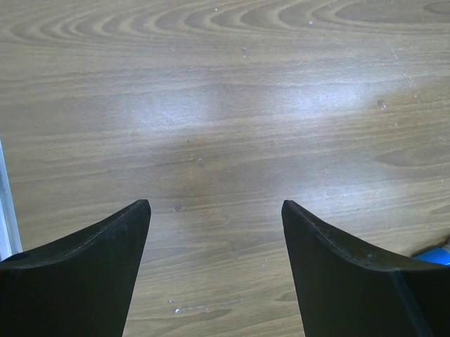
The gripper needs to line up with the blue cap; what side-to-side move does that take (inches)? Right: 9.3in
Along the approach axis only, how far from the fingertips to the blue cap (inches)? Approximately 1.5in
